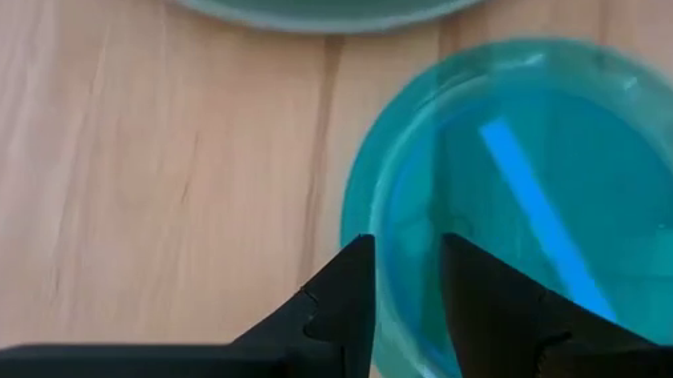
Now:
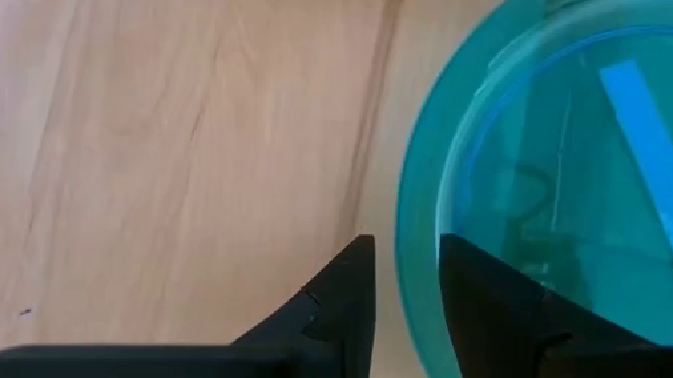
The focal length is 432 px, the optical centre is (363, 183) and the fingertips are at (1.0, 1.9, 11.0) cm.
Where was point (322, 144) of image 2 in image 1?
[281, 203]
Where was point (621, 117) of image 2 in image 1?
[500, 163]
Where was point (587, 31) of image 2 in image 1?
[466, 100]
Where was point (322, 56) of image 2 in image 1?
[276, 135]
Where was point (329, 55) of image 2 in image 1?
[281, 134]
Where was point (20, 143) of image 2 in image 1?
[46, 219]
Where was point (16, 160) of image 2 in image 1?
[43, 234]
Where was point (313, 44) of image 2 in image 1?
[269, 129]
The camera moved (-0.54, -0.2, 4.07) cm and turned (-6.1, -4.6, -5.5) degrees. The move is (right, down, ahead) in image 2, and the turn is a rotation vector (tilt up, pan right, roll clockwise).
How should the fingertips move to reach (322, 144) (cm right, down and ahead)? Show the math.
Match in image 1: (281, 203)
Lens distortion: small
Corrected for the turn = (281, 203) rotated by (6.1, 4.6, 5.5) degrees = (317, 151)
Shift in y = 151 - 144 = 7 px, too small to triangulate
Depth ≈ 11.8 cm
Right of the camera = (x - centre x) · depth / focal length = (322 - 363) · 11.8 / 432 = -1.1 cm
Down from the camera = (y - centre y) · depth / focal length = (144 - 183) · 11.8 / 432 = -1.1 cm
From the fingertips = (right, down, depth) - fingertips = (-1.1, -1.1, 11.8) - (1.0, 1.9, 11.0) = (-2.1, -3.0, 0.8) cm
Between the fingers? no
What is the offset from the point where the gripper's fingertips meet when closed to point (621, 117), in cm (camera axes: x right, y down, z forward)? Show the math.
Match in image 1: (500, 163)
Lens distortion: small
Corrected for the turn = (500, 163) rotated by (6.1, 4.6, 5.5) degrees = (544, 131)
Shift in x = 544 - 621 = -77 px
Pixels from centre = 544 - 363 = 181 px
Depth = (focal length · move right - pixels from centre · move ahead) / shift = (432 · (-0.54) - 181 · 4.07) / (-77) = (-233.28 - 736.67) / (-77) = -969.95 / (-77) = 12.6 cm
Right of the camera = (x - centre x) · depth / focal length = (621 - 363) · 12.6 / 432 = 7.5 cm
Down from the camera = (y - centre y) · depth / focal length = (117 - 183) · 12.6 / 432 = -1.9 cm
From the fingertips = (right, down, depth) - fingertips = (7.5, -1.9, 12.6) - (1.0, 1.9, 11.0) = (6.5, -3.8, 1.6) cm
Between the fingers? no
